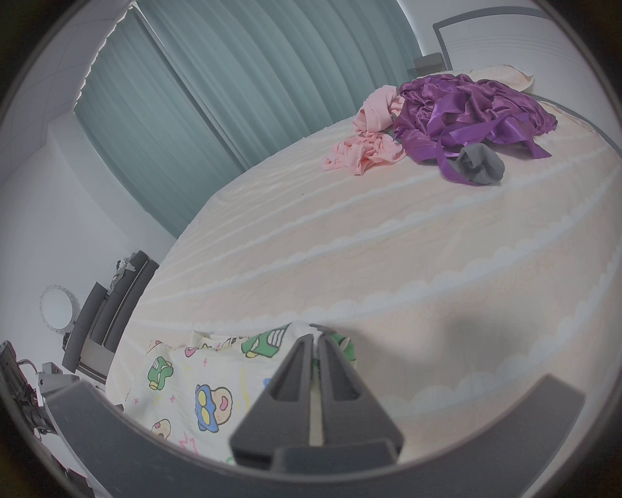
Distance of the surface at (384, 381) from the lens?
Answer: 8.7 centimeters
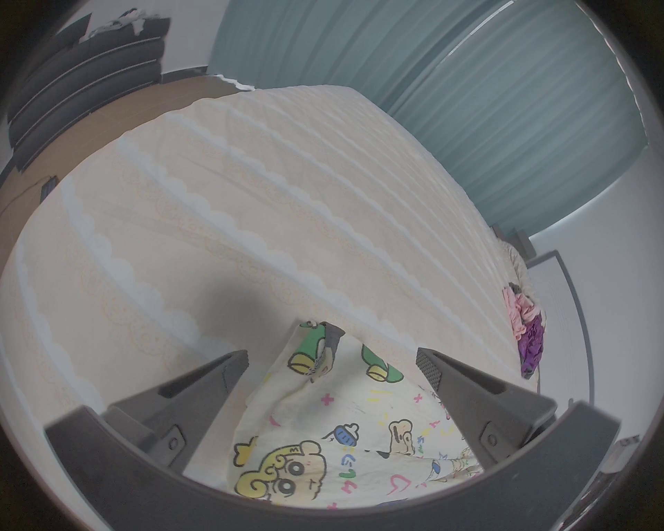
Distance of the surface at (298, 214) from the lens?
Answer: 16.5 centimeters
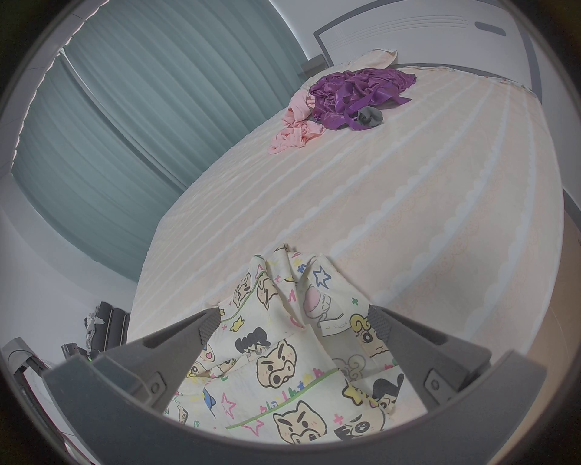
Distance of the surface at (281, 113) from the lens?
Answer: 89.9 centimeters
